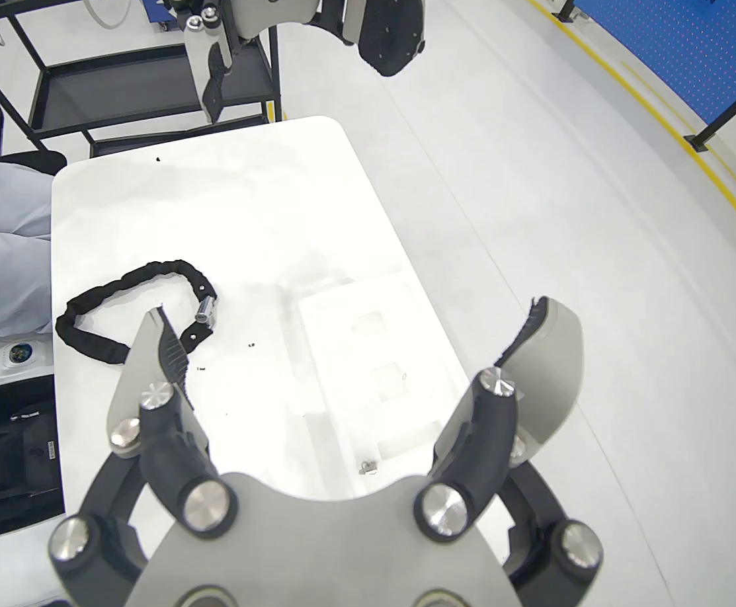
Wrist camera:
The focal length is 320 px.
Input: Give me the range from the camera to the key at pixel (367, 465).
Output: about 418 mm
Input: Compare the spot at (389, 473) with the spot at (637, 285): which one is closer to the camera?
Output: the spot at (389, 473)
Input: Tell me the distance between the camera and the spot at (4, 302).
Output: about 501 mm
